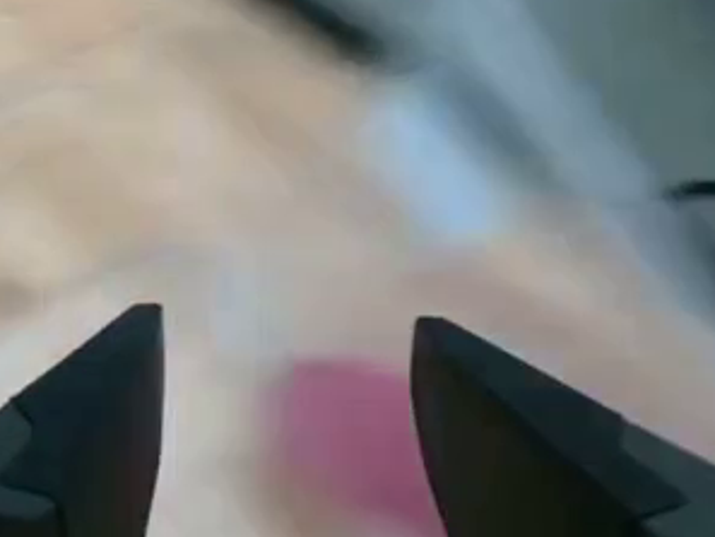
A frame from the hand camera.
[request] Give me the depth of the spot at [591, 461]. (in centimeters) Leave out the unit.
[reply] 7
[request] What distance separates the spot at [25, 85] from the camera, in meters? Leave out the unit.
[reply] 0.37
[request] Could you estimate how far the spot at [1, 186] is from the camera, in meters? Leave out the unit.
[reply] 0.33
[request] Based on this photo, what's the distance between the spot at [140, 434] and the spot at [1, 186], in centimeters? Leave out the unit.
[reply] 29
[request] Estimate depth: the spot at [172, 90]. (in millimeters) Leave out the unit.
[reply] 389
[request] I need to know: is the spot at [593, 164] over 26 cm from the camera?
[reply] yes
